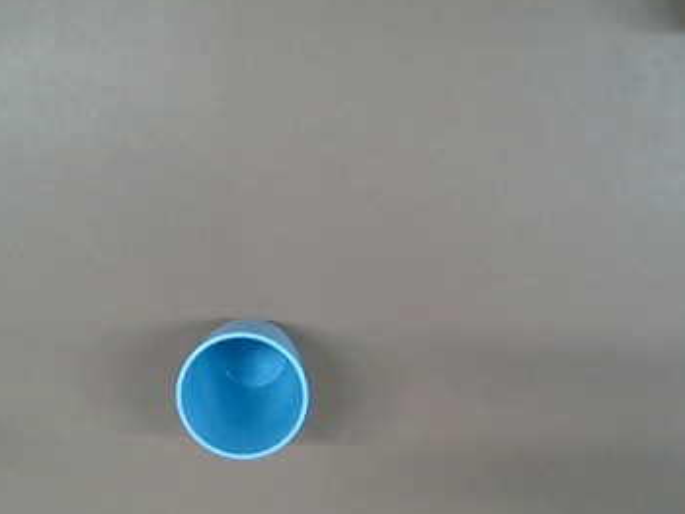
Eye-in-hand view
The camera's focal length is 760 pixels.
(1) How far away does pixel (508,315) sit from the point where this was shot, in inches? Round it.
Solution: Around 22 in.
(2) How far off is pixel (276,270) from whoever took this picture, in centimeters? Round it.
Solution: 54 cm.
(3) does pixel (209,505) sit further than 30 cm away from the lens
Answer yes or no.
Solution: yes
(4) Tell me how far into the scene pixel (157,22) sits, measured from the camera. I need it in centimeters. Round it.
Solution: Somewhere near 51 cm.
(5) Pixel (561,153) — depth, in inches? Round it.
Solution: Depth: 21 in.
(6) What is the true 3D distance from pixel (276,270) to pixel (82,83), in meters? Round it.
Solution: It comes to 0.18 m.
